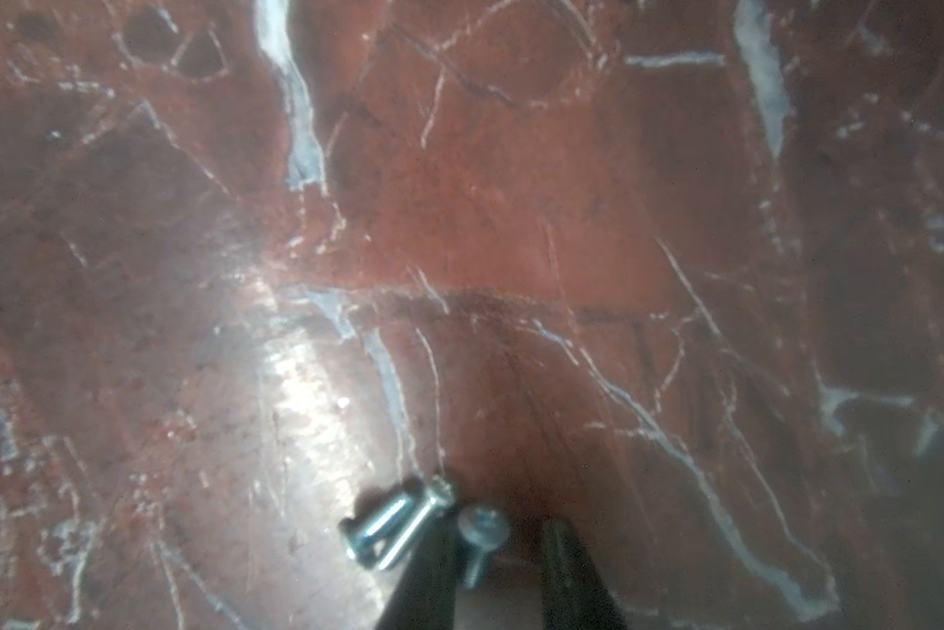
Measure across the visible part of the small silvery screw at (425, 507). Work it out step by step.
Physical size ≈ 2.1 cm
Edge pixels: (381, 554), (450, 482)
Size in pixels = √((450 − 381)² + (554 − 482)²) = 100 px
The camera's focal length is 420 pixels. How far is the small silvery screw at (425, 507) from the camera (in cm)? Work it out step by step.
Distance = focal length × physical size ÷ size in pixels = 420 × 2.1 ÷ 100 = 8.8 cm
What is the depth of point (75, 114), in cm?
9.6
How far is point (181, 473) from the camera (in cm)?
9.8
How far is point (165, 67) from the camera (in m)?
0.10
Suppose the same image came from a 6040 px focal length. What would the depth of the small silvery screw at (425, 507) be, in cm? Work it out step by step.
Distance = focal length × physical size ÷ size in pixels = 6040 × 2.1 ÷ 100 = 126.8 cm
